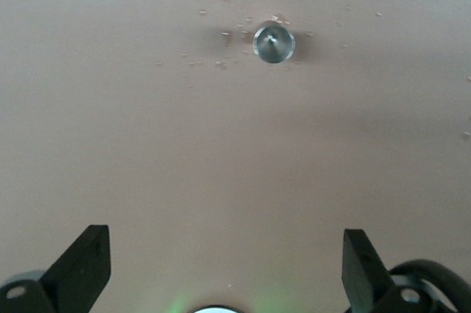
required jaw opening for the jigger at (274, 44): 5.5 cm
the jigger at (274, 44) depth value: 48.9 cm
